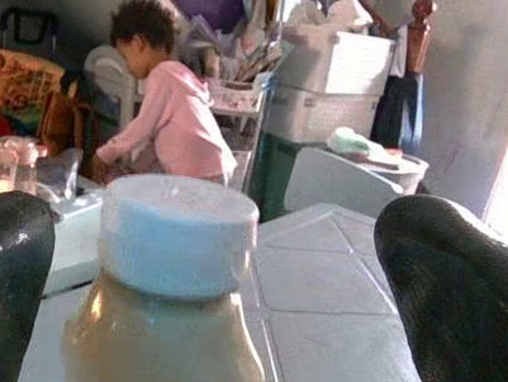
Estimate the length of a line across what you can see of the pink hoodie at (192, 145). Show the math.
Physical span: about 29.9 cm
Edge pixels: (139, 110), (231, 172)
Span in pixels = sqrt((231 - 139)^2 + (172 - 110)^2) = 111 px
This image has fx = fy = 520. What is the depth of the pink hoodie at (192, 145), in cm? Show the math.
Depth = focal length * physical span / span in pixels = 520 * 29.9 / 111 = 140.1 cm
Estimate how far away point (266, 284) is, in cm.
40.9
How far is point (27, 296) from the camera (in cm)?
8.4
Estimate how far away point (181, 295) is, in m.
0.096
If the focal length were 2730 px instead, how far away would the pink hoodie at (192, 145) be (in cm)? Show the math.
Depth = focal length * physical span / span in pixels = 2730 * 29.9 / 111 = 735.4 cm
